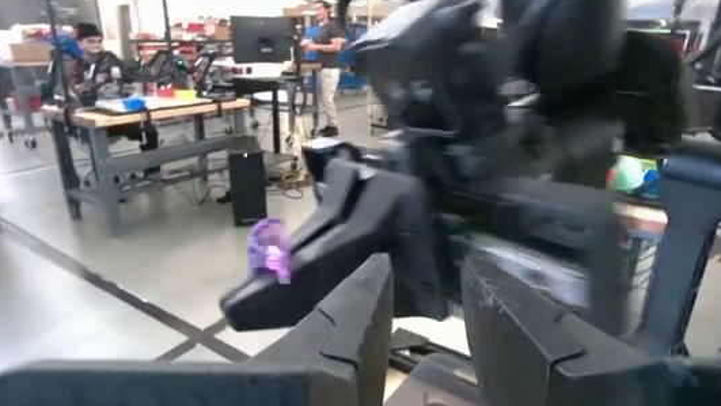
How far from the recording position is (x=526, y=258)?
0.139 metres

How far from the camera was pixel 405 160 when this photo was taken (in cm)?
18.4

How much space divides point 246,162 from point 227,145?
333 millimetres

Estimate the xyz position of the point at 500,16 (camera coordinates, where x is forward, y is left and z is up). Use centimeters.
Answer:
(19.6, -6.4, 8.5)

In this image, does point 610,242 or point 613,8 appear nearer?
point 610,242

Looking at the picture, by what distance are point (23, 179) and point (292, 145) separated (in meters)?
2.548

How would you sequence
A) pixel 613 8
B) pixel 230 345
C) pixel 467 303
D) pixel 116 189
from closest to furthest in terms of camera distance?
pixel 467 303
pixel 613 8
pixel 230 345
pixel 116 189

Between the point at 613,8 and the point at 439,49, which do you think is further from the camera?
the point at 613,8

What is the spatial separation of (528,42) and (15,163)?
5910mm

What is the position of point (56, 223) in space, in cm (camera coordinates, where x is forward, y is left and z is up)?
(343.6, 227.3, -15.3)

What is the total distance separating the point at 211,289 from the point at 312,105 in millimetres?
3327

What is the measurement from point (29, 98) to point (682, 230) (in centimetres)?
673.7

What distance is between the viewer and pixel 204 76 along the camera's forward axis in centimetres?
372.3

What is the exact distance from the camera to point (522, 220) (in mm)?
142

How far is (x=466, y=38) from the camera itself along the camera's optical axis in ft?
0.525

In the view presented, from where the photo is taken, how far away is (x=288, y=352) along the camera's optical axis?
2.45 inches

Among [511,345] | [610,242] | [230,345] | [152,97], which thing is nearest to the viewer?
[511,345]

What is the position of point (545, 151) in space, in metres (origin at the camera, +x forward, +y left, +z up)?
(0.195, -0.084, 0.024)

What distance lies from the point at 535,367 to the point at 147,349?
2.354 m

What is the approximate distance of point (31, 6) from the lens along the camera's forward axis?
5.158 metres

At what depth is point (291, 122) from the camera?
4897 mm

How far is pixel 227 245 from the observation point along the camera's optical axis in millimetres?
3117

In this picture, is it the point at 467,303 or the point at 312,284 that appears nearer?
the point at 467,303
